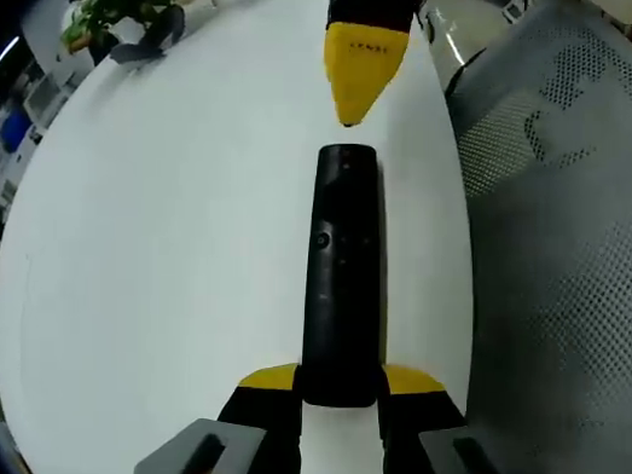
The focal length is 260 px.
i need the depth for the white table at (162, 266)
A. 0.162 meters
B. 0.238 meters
A. 0.162 meters
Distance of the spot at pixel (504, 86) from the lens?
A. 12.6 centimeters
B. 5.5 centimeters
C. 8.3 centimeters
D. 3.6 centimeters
A. 12.6 centimeters
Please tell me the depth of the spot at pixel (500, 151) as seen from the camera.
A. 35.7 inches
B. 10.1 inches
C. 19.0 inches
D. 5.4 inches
D. 5.4 inches
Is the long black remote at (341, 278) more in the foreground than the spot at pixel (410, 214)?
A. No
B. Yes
B. Yes
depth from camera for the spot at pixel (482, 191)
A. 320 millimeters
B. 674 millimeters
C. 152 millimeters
C. 152 millimeters
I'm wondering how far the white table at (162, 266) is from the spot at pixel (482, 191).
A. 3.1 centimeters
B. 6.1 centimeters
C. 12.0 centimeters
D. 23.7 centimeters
D. 23.7 centimeters
